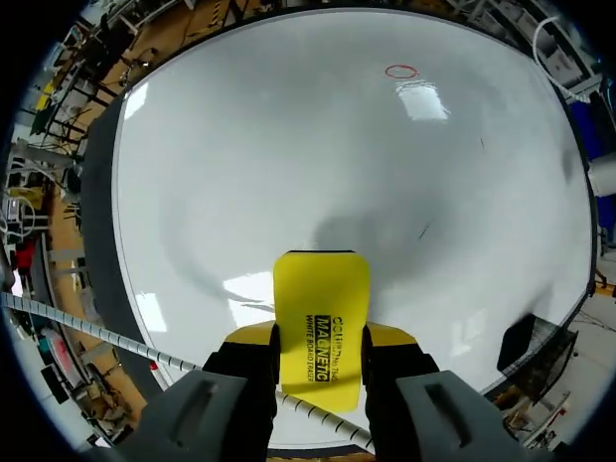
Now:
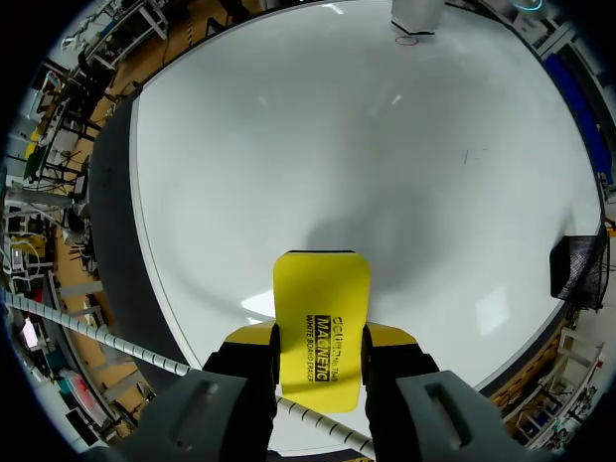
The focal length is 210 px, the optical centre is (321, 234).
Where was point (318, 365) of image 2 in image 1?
moved
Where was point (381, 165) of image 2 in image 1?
[316, 234]
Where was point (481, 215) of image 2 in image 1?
[421, 295]
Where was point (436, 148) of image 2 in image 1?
[387, 220]
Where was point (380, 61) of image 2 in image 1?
[356, 99]
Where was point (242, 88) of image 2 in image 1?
[207, 120]
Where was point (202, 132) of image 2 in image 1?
[167, 163]
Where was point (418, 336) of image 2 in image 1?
hidden
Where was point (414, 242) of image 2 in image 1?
hidden
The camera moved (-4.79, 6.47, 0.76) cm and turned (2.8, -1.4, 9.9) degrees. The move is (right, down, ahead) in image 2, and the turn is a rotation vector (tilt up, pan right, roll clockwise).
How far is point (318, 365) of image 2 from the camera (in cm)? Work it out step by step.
In image 1: it moved, so can't triangulate
Depth by eye ≈ 9.6 cm
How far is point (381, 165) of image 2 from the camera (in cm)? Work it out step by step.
In image 1: (316, 234)
Lens distortion: small
Without the rotation = (316, 234) rotated by (-2.8, 1.4, -9.9) degrees = (322, 245)
Parallax in y = 245 - 165 = 80 px
Pixels from centre = 245 - 234 = 11 px
Depth = (focal length × move down - pixels from centre × move ahead) / parallax = (210 × 6.47 - 11 × 0.76) / 80 = (1358.7 - 8.36) / 80 = 1350.34 / 80 = 16.9 cm
